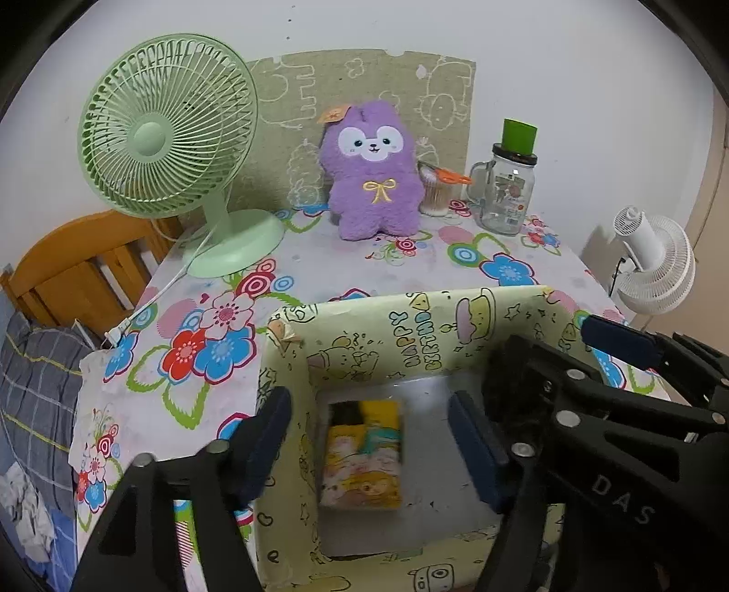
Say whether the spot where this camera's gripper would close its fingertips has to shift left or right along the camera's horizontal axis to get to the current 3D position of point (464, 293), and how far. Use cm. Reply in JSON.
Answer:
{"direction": "right", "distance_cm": 6.0}

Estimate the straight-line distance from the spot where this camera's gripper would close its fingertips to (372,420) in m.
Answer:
0.058

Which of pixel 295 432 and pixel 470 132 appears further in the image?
pixel 470 132

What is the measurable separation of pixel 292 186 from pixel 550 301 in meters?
0.438

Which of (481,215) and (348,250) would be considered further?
(481,215)

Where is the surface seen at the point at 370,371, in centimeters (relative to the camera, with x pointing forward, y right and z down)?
(20.0, 0.2, 3.8)

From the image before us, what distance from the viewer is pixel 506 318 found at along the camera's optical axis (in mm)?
182

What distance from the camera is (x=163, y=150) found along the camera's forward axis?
0.569 feet

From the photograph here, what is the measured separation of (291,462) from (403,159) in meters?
0.376

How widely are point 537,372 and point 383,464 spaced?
110 millimetres

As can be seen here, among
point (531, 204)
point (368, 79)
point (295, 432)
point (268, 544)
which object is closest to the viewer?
point (268, 544)

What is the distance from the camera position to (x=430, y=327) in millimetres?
179

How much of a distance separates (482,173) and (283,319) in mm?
388

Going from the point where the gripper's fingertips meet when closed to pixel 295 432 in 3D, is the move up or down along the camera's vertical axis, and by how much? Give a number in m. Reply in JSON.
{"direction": "down", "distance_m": 0.028}

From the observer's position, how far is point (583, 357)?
13.7 cm

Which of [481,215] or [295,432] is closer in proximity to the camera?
[295,432]

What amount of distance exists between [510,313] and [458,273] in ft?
0.531

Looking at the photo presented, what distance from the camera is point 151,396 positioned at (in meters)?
0.216

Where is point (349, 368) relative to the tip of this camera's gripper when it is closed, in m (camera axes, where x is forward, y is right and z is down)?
(0.063, -0.013, 0.000)

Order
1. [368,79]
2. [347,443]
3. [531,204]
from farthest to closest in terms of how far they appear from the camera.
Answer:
[531,204], [368,79], [347,443]

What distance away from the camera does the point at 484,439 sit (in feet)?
0.249

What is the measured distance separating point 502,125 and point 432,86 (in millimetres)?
151

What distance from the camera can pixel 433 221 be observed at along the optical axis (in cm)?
42.1

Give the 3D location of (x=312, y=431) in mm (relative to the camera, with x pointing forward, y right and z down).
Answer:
(177, -37, 77)

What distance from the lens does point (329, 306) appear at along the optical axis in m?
0.159

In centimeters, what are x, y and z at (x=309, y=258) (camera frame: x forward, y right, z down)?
(35.8, -7.6, -7.9)

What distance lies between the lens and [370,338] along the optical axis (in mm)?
175
